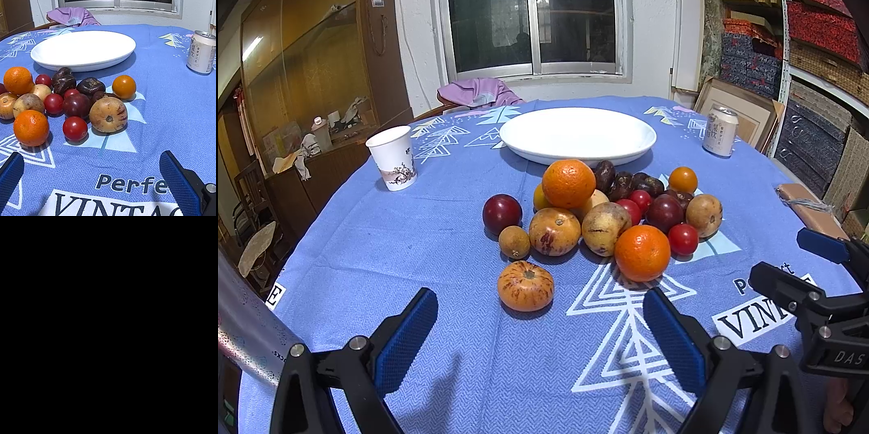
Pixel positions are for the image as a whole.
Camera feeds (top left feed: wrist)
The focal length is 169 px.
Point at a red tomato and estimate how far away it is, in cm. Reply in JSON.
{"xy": [75, 128], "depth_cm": 19.8}
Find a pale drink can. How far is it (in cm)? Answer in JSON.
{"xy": [201, 52], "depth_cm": 29.8}
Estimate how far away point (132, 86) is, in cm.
25.5
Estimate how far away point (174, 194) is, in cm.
8.1
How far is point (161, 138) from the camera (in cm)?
20.0
